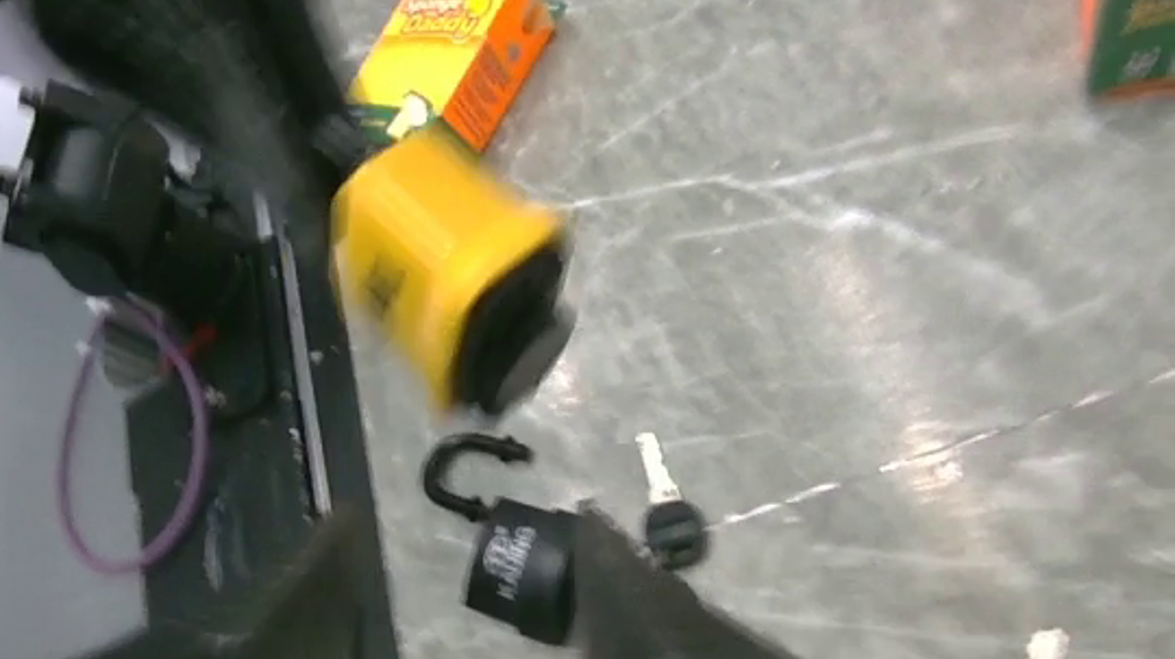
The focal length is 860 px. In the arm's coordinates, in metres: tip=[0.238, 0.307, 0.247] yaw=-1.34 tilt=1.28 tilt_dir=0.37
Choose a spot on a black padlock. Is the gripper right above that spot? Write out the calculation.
Black padlock: at (518, 588)
Spot straight below the gripper: (739, 657)
Offset right in the image ≈ -0.085 m
Offset up in the image ≈ 0.030 m
Image right, in the arm's axes = (cos(yaw), sin(yaw)) = (cos(-1.34), sin(-1.34)) = (0.229, -0.973)
Image up, in the arm's axes = (-sin(yaw), cos(yaw)) = (0.973, 0.229)
Move = offset right × image right + offset up × image up = -0.085 × (0.229, -0.973) + 0.030 × (0.973, 0.229) = (0.010, 0.090) m
Goal = tip + move = (0.238, 0.307) + (0.010, 0.090) = (0.248, 0.397) m
Length of the move = √(0.010² + 0.090²) = 0.091 m
Lined up (within 0.02 m)? 0.091 ≥ 0.02, so no
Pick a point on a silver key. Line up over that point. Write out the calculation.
Silver key: at (660, 481)
Spot straight below the gripper: (739, 657)
Offset right in the image ≈ -0.027 m
Offset up in the image ≈ 0.078 m
Image right, in the arm's axes = (cos(yaw), sin(yaw)) = (cos(-1.34), sin(-1.34)) = (0.229, -0.973)
Image up, in the arm's axes = (-sin(yaw), cos(yaw)) = (0.973, 0.229)
Move = offset right × image right + offset up × image up = -0.027 × (0.229, -0.973) + 0.078 × (0.973, 0.229) = (0.070, 0.044) m
Goal = tip + move = (0.238, 0.307) + (0.070, 0.044) = (0.308, 0.351) m
Length of the move = √(0.070² + 0.044²) = 0.083 m
Lined up to begin with (within 0.02 m)? 0.083 ≥ 0.02, so no
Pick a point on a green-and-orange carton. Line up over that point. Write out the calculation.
Green-and-orange carton: at (466, 33)
Spot straight below the gripper: (739, 657)
Offset right in the image ≈ -0.100 m
Offset up in the image ≈ 0.322 m
Image right, in the arm's axes = (cos(yaw), sin(yaw)) = (cos(-1.34), sin(-1.34)) = (0.229, -0.973)
Image up, in the arm's axes = (-sin(yaw), cos(yaw)) = (0.973, 0.229)
Move = offset right × image right + offset up × image up = -0.100 × (0.229, -0.973) + 0.322 × (0.973, 0.229) = (0.290, 0.171) m
Goal = tip + move = (0.238, 0.307) + (0.290, 0.171) = (0.528, 0.478) m
Length of the move = √(0.290² + 0.171²) = 0.337 m
Lined up to begin with (within 0.02 m)? 0.337 ≥ 0.02, so no
